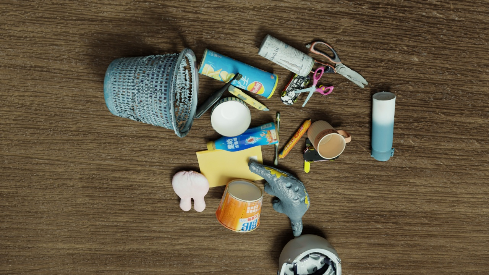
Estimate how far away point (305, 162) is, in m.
1.129
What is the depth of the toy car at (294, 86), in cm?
100.9
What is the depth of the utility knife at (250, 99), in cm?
100.4
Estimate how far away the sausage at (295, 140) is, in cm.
109.9
